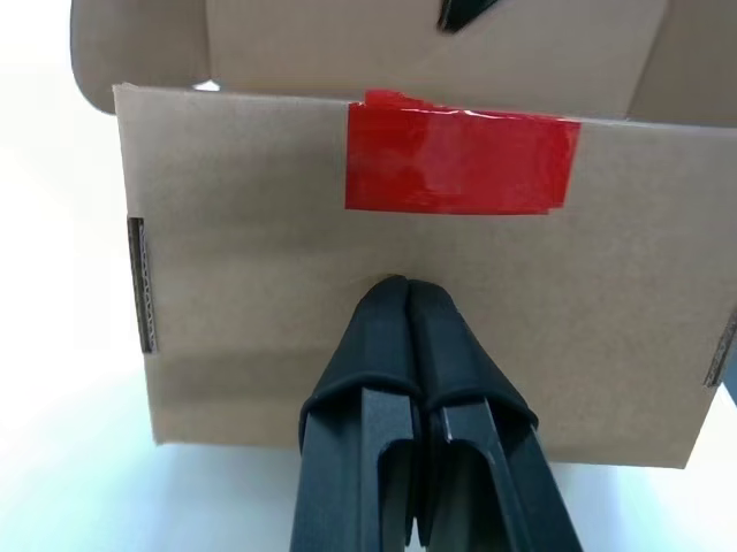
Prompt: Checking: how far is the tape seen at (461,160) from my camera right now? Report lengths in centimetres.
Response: 9.3

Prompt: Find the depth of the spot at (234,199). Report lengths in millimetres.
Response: 96

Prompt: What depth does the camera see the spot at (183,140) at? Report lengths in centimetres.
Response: 9.1

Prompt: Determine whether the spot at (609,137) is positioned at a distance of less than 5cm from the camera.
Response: Nope.

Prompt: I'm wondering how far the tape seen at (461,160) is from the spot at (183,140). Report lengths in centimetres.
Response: 5.6

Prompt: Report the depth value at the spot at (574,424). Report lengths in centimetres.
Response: 11.3

